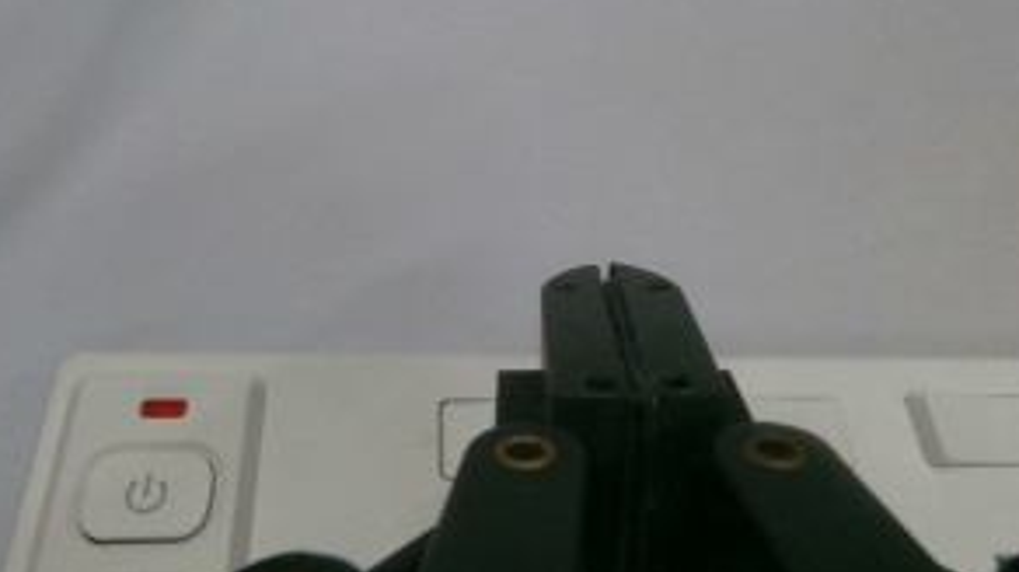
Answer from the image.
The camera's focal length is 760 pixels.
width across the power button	0.7 in.
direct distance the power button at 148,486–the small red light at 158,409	0.5 in.
